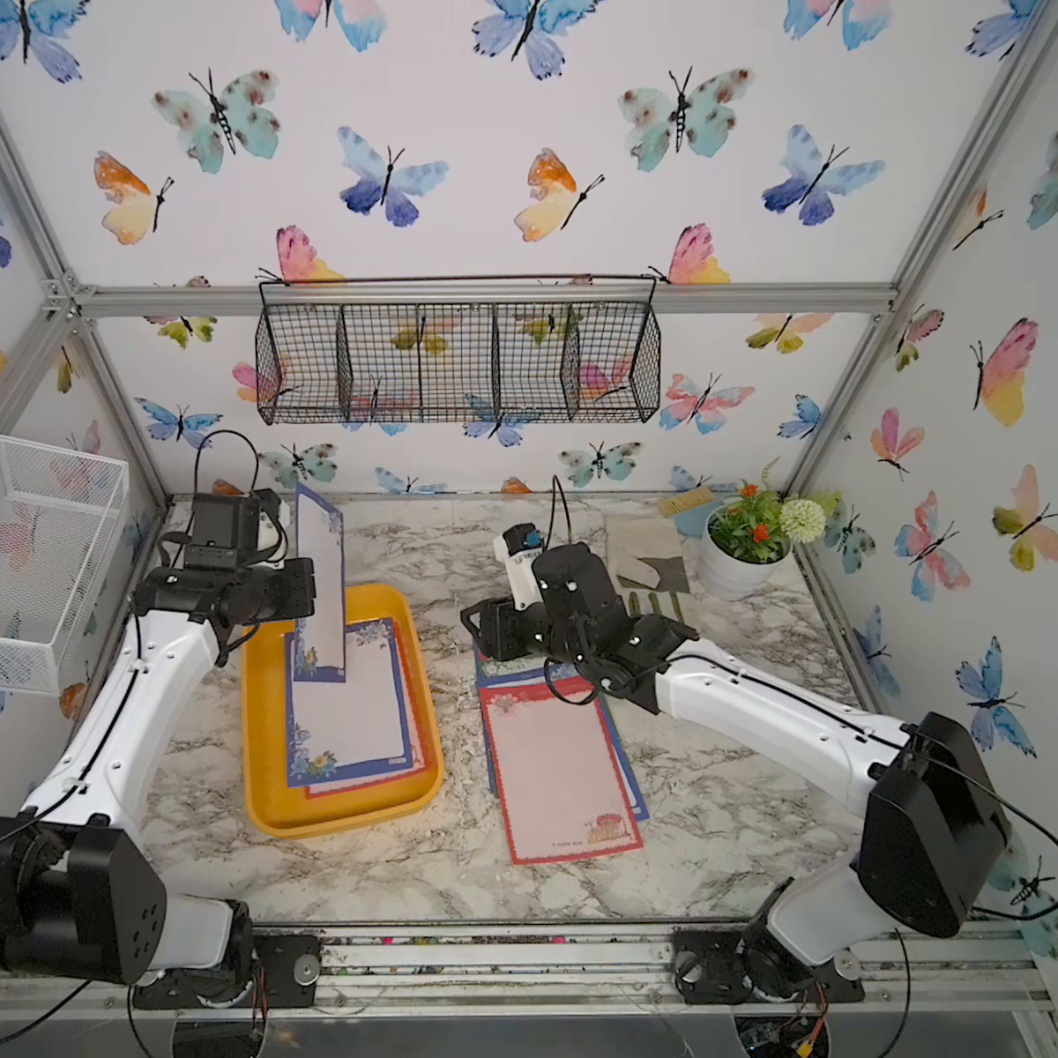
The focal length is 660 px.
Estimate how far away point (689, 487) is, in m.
1.26
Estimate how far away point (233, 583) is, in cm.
58.6
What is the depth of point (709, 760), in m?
0.92
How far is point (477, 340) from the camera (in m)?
0.98
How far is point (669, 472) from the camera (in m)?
1.24
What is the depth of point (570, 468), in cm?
123.6
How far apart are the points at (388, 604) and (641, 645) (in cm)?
47.4
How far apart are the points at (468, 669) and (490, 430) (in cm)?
42.8
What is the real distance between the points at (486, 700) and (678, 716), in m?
0.42
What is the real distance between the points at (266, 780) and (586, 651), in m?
0.51
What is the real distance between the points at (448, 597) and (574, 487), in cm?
36.2
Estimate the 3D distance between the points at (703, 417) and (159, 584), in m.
0.94
